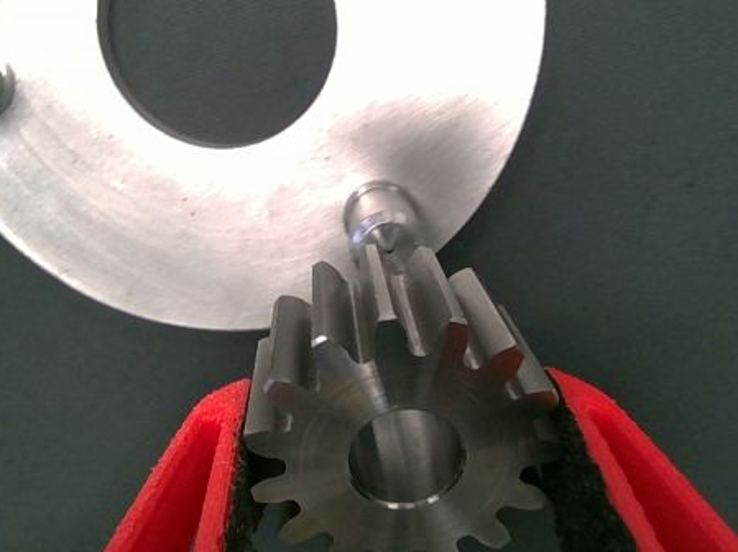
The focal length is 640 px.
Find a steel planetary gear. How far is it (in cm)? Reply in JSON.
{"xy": [401, 396], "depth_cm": 7.8}
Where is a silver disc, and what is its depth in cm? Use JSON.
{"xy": [178, 232], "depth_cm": 14.1}
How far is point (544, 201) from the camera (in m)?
0.145
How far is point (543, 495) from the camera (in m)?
0.085
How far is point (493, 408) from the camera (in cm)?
7.9
